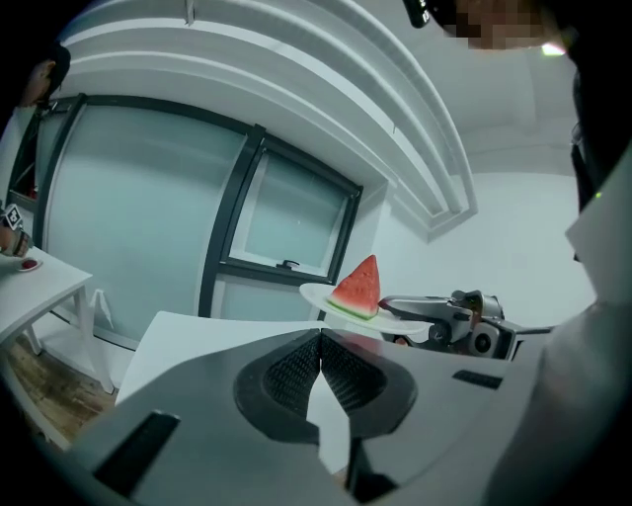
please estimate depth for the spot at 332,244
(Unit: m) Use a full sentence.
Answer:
The z-distance from the camera to the spot at 332,244 is 1.222 m.
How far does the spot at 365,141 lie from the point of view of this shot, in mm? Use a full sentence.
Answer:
Relative to the camera, the spot at 365,141 sits at a depth of 871 mm.
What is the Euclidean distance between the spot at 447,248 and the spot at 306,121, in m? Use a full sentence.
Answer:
The estimated distance from the spot at 306,121 to the spot at 447,248 is 1.740 m.
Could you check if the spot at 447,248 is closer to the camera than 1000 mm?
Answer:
no
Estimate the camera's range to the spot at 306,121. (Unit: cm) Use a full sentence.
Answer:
The camera sees the spot at 306,121 at a depth of 64.1 cm.
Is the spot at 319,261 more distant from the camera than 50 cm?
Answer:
yes
